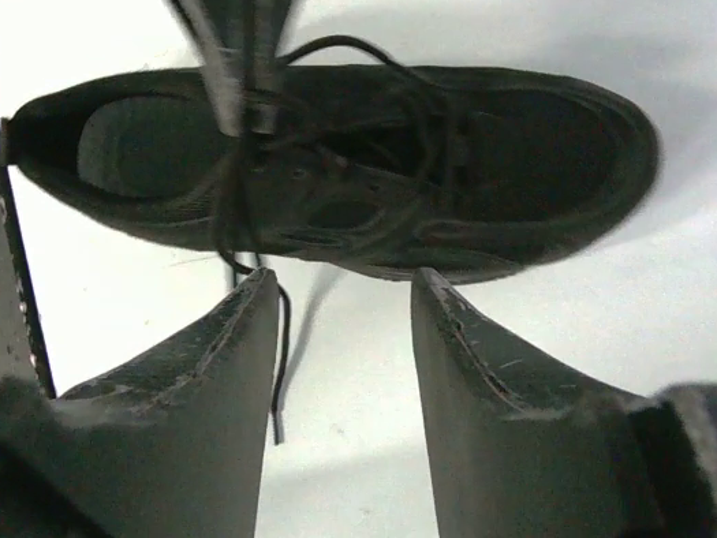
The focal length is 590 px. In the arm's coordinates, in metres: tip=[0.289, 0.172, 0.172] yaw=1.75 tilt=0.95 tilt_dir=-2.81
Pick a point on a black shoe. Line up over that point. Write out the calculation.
Black shoe: pixel (458, 170)
Going straight down, the gripper lands at: (401, 264)
Gap right in the image ≈ 0.026 m
Gap up in the image ≈ 0.038 m
Image right, in the arm's axes = (cos(yaw), sin(yaw)) = (cos(1.75), sin(1.75)) = (-0.178, 0.984)
Image up, in the arm's axes = (-sin(yaw), cos(yaw)) = (-0.984, -0.178)
Move = gap right × image right + gap up × image up = 0.026 × (-0.178, 0.984) + 0.038 × (-0.984, -0.178) = (-0.042, 0.019) m
New position = tip + move = (0.289, 0.172) + (-0.042, 0.019) = (0.247, 0.191) m
Distance to move = √((-0.042)² + 0.019²) = 0.046 m
Lined up before moving (within 0.02 m)? 0.046 ≥ 0.02, so no
